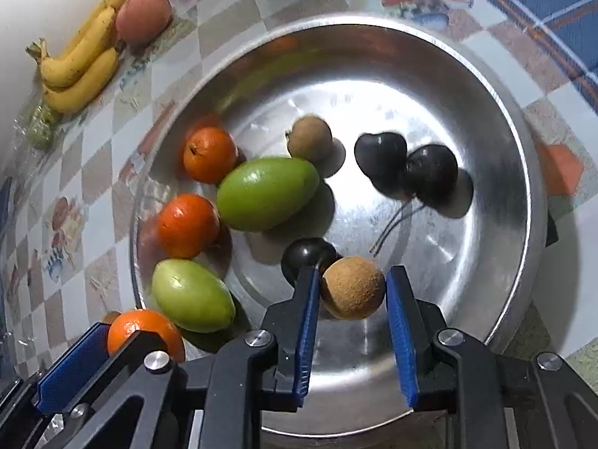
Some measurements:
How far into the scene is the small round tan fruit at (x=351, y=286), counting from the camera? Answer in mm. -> 116
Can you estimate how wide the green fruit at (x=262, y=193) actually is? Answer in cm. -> 3.5
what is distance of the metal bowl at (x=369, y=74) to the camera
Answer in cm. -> 19.1
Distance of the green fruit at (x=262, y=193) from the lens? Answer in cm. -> 15.9
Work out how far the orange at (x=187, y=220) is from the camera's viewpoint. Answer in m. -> 0.169
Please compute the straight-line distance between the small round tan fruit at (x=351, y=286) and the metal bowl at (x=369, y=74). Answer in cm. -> 12.9
